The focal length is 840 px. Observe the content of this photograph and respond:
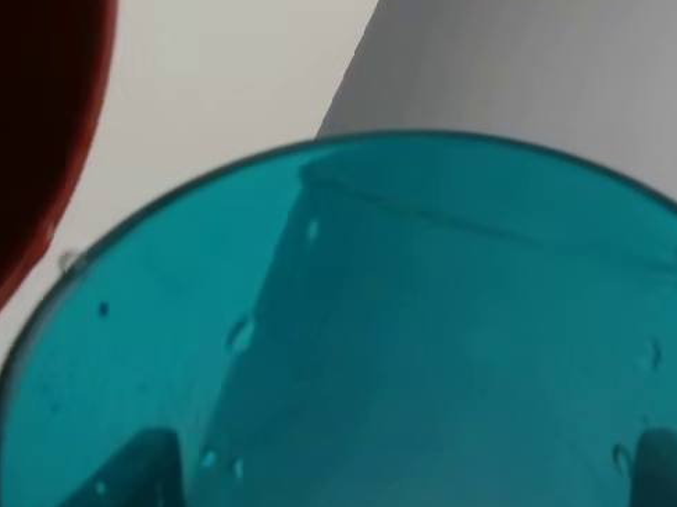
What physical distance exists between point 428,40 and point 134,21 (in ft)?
1.128

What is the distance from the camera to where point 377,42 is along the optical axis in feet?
1.926

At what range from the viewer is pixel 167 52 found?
285 millimetres

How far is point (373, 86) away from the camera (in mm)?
572

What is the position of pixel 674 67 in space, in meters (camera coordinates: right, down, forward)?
(0.210, -0.116, 0.521)

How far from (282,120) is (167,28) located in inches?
4.13

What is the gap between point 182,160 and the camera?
0.312 m

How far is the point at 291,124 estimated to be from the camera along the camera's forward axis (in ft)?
1.271

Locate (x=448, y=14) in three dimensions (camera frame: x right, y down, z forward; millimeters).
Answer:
(76, -165, 581)

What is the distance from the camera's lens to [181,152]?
1.018 feet

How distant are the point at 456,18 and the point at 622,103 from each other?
131 mm

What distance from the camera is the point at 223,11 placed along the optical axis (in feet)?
1.018

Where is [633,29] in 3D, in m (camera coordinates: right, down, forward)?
(0.191, -0.145, 0.540)

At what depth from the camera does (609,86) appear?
0.527 m

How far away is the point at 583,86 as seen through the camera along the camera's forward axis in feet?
1.743

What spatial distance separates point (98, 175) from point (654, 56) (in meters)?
0.391

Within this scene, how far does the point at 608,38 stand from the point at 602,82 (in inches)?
1.38
